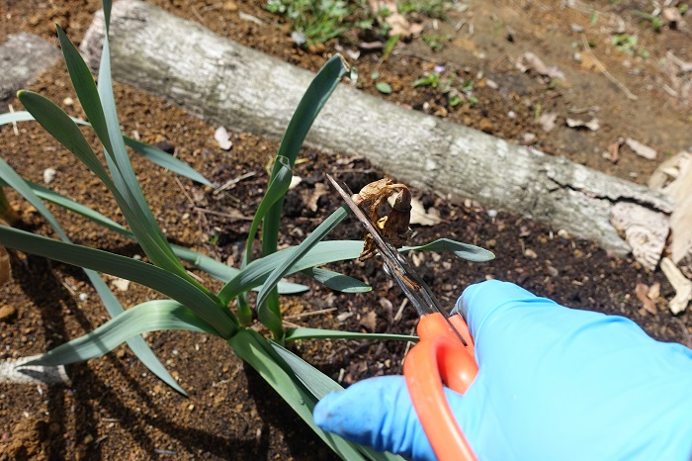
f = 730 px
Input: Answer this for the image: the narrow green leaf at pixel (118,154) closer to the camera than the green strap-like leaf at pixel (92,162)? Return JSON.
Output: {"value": false}
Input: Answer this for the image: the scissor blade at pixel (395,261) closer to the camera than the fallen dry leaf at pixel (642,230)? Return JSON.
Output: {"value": true}
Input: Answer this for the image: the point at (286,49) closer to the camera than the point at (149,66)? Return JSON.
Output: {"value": false}
